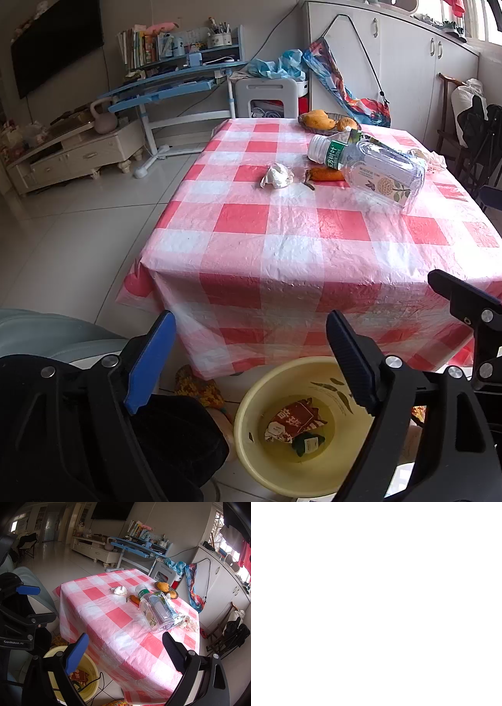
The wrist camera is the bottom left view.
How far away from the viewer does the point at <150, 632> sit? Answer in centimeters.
about 24.3 cm

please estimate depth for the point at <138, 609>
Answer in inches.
about 11.8 in

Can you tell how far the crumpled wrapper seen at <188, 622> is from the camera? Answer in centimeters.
about 29.5 cm

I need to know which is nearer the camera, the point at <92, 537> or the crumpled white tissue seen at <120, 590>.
the crumpled white tissue seen at <120, 590>

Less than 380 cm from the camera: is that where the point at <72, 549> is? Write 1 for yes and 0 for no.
1

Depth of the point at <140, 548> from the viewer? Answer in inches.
about 40.9 in

